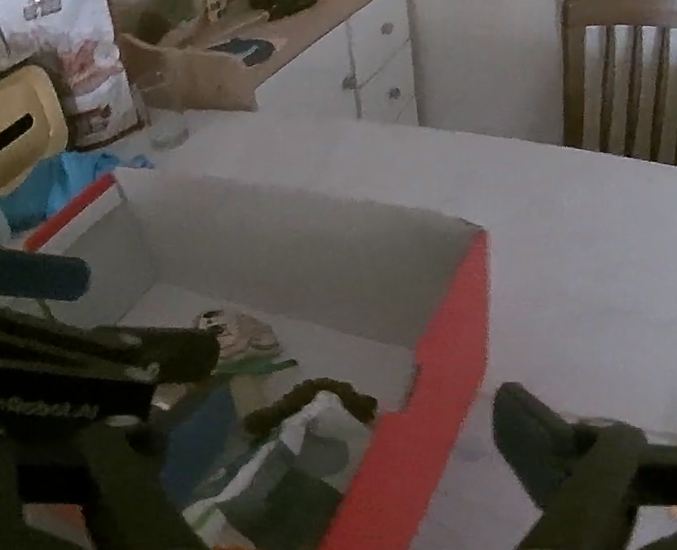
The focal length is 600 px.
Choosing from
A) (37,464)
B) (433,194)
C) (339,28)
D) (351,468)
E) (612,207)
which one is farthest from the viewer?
(339,28)

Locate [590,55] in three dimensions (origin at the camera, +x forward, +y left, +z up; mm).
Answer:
(975, -450, 394)

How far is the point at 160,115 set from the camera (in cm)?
63.4

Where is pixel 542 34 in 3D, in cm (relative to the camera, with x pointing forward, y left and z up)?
(106.7, -39.3, 46.5)

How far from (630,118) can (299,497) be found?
102.3 cm

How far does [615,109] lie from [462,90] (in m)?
0.33

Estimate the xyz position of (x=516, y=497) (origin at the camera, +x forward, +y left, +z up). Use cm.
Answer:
(29.5, -9.2, -11.8)

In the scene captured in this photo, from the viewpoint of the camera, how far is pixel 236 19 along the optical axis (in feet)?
3.04

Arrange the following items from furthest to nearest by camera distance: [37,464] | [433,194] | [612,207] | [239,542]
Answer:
[433,194] > [612,207] > [239,542] > [37,464]

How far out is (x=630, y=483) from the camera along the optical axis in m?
0.07

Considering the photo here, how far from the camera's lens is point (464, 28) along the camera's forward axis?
1.13 metres

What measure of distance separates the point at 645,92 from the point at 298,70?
2.140ft

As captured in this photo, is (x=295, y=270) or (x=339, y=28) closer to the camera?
(x=295, y=270)

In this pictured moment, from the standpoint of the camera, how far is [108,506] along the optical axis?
0.228ft

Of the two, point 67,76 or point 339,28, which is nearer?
point 67,76

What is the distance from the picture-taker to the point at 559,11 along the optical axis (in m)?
1.02

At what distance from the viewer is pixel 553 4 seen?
1.02 meters

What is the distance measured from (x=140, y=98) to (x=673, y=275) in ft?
1.80

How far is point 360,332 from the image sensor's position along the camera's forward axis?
1.284 feet

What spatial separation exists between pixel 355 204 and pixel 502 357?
0.443 feet

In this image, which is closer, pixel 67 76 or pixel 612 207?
pixel 612 207

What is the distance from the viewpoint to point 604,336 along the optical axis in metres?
0.36

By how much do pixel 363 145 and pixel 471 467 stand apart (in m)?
0.37
